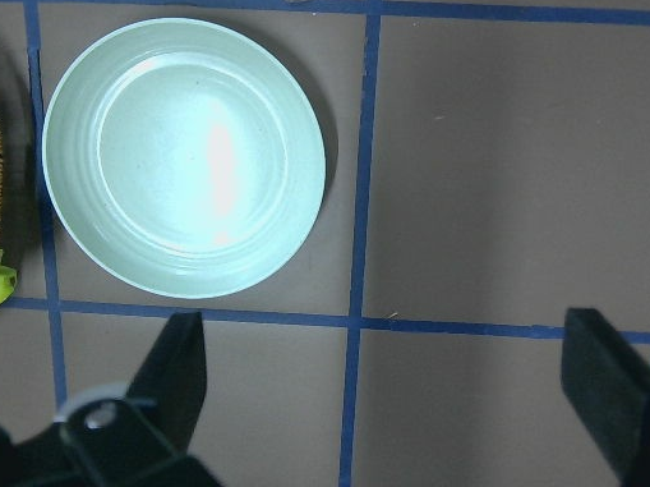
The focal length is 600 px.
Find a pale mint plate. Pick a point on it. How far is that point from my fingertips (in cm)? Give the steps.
Where the fingertips would meet: pixel (383, 323), depth ~ 15.9 cm
Pale mint plate: pixel (185, 166), depth ~ 42.9 cm
Ahead = object depth - fingertip depth = 42.9 - 15.9 = 27.0 cm
Right of the fingertips ~ -12.2 cm
Down from the fingertips ~ -4.7 cm
Distance = sqrt(ahead**2 + right**2 + down**2) = sqrt(27.0**2 + (-12.2)**2 + (-4.7)**2) = 30.0 cm
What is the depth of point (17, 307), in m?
0.471
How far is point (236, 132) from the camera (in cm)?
42.1
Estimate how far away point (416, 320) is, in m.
0.461
